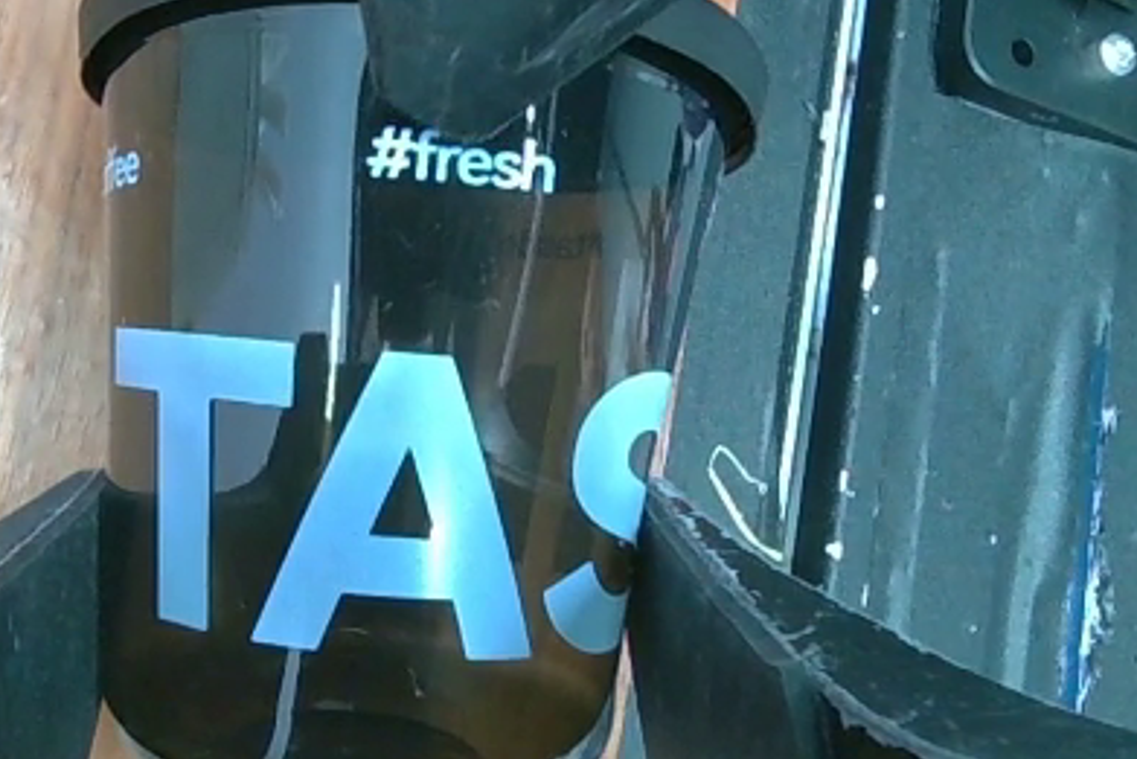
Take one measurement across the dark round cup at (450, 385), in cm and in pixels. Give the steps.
True size: about 6.2 cm
Edge pixels: (112, 303), (651, 435)
Apparent size = sqrt((651 - 112)^2 + (435 - 303)^2) = 555 px
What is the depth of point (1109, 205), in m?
0.252
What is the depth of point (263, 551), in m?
0.115
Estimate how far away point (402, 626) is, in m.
0.114
